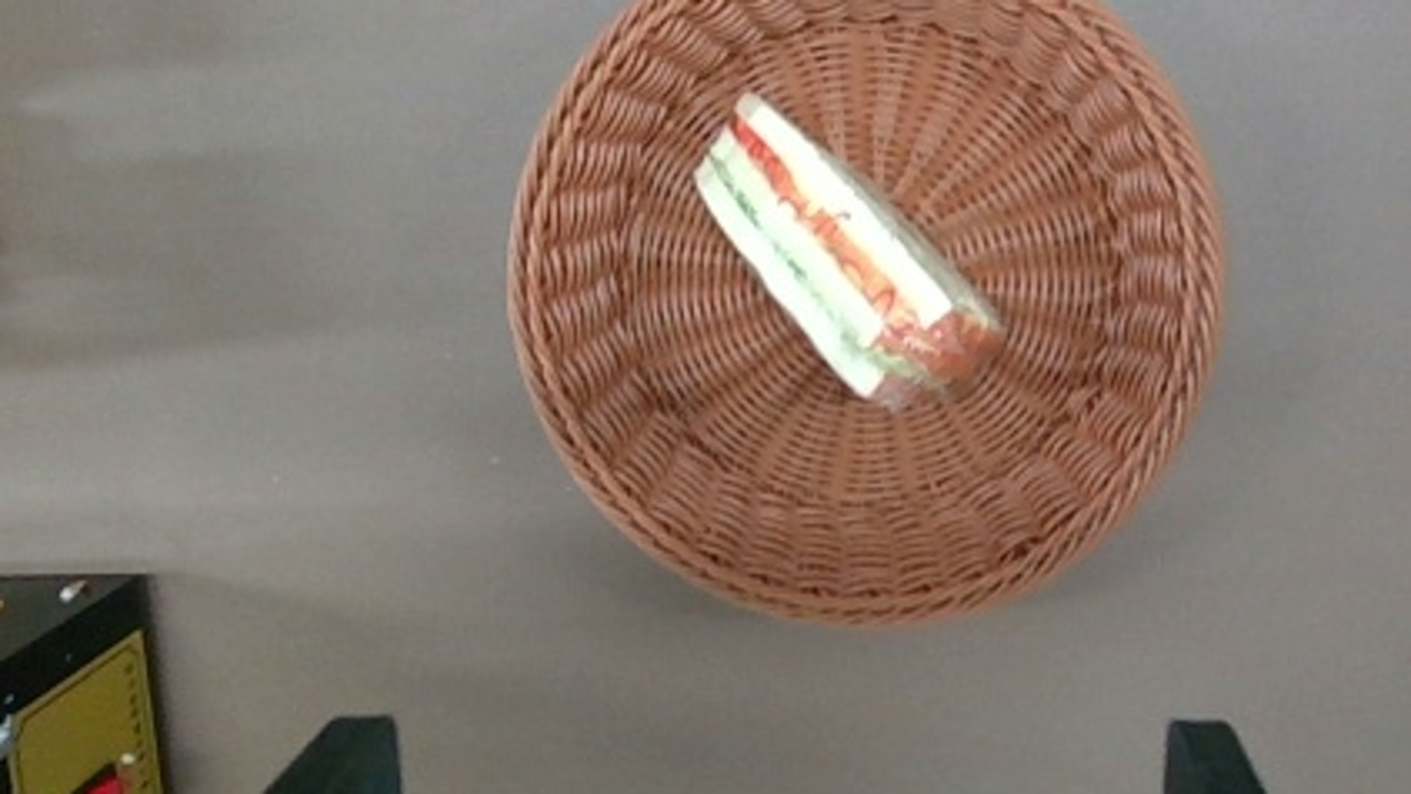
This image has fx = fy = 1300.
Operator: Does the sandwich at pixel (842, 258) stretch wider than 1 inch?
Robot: Yes
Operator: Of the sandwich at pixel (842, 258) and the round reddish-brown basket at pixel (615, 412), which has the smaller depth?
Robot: sandwich
